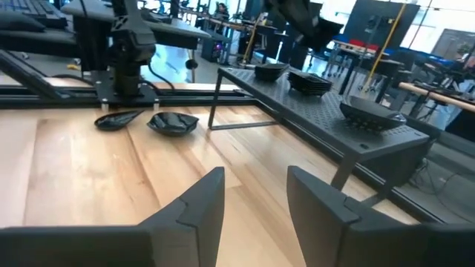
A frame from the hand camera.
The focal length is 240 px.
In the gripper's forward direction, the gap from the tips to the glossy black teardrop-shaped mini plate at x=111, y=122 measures 13.1 in.
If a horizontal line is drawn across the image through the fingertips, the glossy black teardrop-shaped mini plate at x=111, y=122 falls above it.
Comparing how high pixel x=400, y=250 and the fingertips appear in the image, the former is lower.
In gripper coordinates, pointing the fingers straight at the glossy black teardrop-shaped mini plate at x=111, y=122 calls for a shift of 9.6 in left and 3.2 in down.
